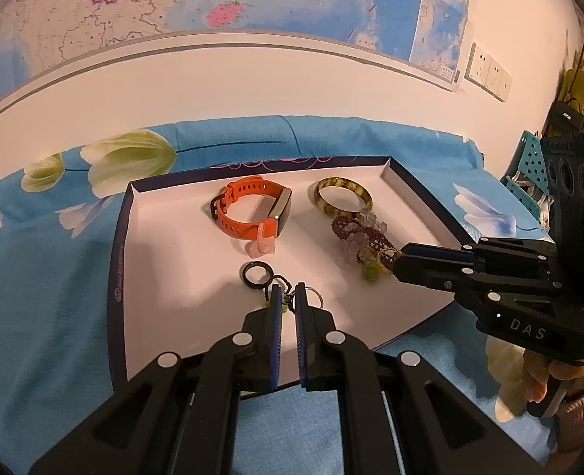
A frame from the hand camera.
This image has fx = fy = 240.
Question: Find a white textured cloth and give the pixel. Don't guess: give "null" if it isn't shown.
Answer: null

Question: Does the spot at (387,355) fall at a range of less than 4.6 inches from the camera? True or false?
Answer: true

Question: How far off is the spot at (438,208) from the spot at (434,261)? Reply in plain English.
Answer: Estimated: 5.2 inches.

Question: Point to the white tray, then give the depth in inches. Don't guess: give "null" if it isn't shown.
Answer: (157,259), 6.5 inches

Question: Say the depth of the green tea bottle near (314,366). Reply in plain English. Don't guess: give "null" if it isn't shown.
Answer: null

